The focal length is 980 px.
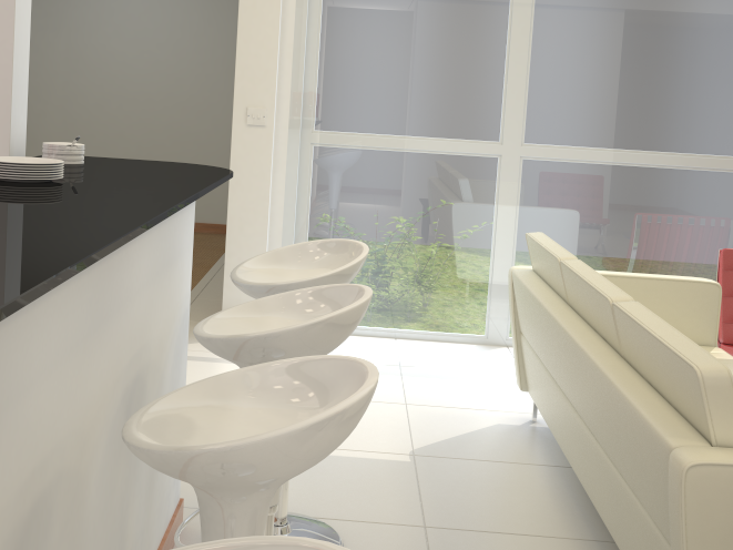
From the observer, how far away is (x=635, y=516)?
2.84 meters

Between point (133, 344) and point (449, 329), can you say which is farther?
point (449, 329)

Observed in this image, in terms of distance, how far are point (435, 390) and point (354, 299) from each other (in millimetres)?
2778

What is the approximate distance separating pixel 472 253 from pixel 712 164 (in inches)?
61.1

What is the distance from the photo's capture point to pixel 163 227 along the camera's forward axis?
2.70 metres

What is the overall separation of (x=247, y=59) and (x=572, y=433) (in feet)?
10.5

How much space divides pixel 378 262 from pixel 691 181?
1.98 m

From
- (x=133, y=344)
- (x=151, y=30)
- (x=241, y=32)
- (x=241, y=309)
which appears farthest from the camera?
(x=151, y=30)

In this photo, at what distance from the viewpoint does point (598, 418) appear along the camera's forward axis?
10.3 feet

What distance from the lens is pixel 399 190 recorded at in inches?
241

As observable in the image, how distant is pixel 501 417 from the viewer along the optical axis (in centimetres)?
488

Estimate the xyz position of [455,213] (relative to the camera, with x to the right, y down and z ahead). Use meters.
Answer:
(0.55, -0.39, 6.16)

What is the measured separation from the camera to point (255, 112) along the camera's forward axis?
231 inches

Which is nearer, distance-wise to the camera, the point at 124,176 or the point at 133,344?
the point at 133,344

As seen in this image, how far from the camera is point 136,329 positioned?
8.09 ft

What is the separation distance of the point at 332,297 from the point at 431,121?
3625 mm

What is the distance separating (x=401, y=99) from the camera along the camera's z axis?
6.04 m

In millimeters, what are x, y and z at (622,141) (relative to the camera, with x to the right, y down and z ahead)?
(1573, -825, 6090)

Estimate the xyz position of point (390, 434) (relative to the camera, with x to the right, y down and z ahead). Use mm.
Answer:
(106, 707, 4518)

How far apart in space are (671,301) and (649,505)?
7.23 feet

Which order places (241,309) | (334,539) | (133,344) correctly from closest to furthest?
(133,344) → (241,309) → (334,539)

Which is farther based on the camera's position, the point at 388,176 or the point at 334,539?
the point at 388,176

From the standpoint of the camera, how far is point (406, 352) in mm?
5974
